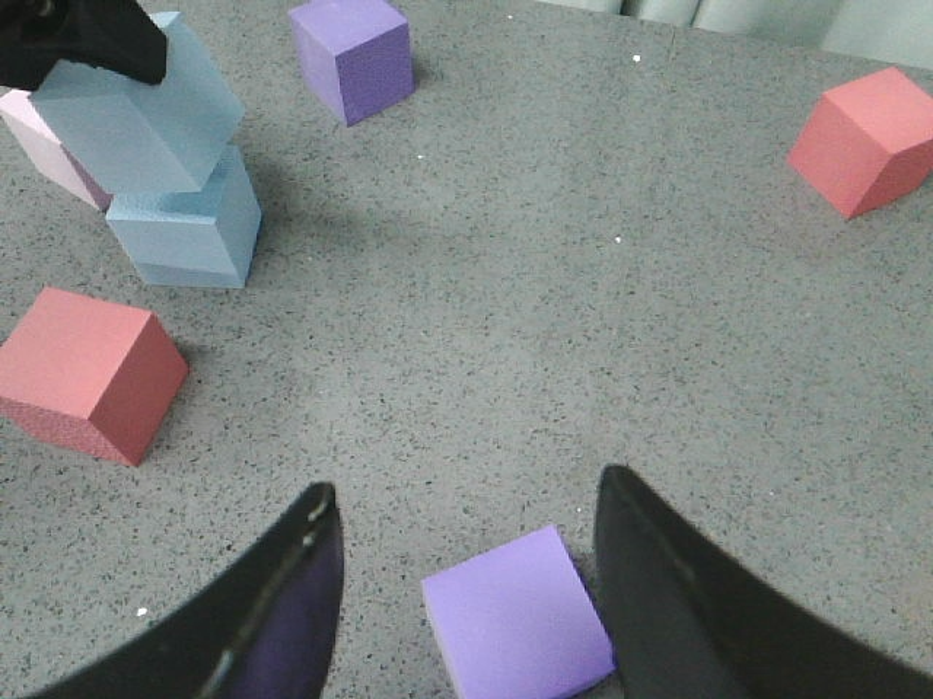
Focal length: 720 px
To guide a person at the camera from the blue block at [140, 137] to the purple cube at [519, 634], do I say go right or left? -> right
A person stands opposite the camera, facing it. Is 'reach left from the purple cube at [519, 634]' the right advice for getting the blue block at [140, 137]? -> no
